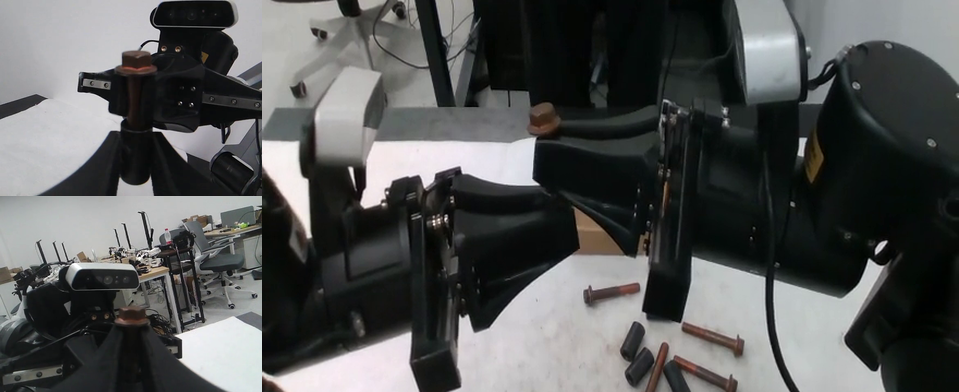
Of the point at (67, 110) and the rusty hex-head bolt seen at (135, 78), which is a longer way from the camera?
the point at (67, 110)
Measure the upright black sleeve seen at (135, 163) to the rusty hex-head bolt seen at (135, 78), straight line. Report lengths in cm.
4.5 centimeters
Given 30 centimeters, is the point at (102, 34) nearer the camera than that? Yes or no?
no
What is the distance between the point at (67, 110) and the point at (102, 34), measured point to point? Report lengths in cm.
33.8 centimeters
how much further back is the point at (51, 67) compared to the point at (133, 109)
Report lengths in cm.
70.2 centimeters
